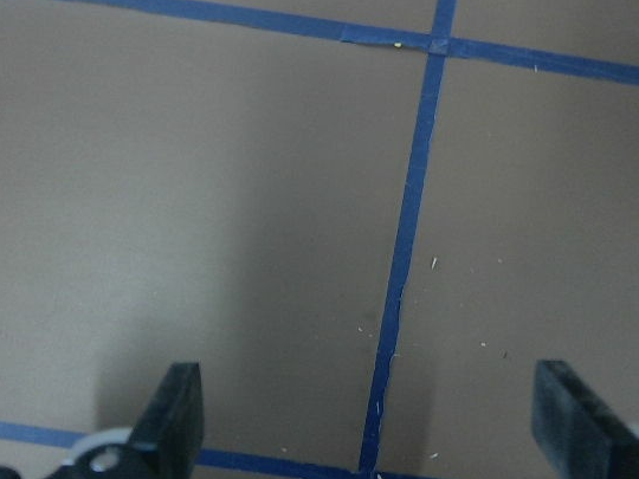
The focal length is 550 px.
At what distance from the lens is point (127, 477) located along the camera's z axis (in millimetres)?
94

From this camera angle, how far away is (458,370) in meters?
0.301

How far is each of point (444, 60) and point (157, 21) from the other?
149mm

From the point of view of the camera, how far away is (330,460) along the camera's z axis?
0.307m

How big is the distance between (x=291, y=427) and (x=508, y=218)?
0.536 feet

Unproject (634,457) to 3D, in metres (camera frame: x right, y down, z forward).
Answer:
(0.055, 0.038, 0.096)

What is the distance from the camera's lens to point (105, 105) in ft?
0.947

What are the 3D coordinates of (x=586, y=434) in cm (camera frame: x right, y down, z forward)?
(5.4, 4.0, 11.2)

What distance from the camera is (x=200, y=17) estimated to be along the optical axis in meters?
0.283

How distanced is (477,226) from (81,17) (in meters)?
0.233

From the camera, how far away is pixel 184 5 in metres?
0.283

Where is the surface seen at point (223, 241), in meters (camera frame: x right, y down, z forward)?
(-0.051, 0.001, 0.295)

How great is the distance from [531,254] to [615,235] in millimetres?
46

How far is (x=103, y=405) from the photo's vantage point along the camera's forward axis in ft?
1.001

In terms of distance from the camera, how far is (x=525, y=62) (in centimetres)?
28.4

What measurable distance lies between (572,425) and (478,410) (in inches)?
7.70

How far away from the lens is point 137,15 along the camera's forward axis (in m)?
0.284

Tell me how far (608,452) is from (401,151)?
205 mm
